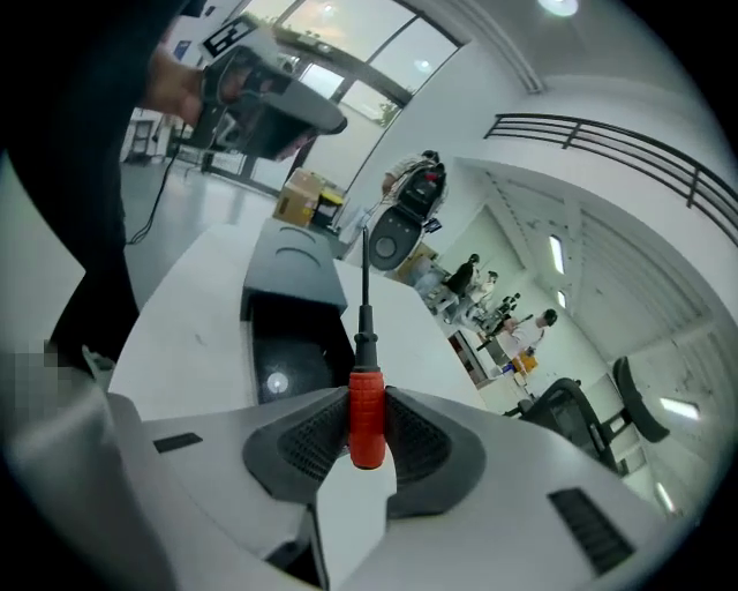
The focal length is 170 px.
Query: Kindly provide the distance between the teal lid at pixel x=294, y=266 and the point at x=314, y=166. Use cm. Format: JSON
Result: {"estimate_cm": 309.0}
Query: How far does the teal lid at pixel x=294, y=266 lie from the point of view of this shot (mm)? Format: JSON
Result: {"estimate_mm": 281}
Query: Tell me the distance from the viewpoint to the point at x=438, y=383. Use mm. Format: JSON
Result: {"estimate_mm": 392}
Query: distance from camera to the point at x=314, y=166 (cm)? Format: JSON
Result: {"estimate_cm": 239.1}
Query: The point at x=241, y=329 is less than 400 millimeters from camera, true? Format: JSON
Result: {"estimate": true}
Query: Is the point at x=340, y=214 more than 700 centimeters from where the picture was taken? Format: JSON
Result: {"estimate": false}
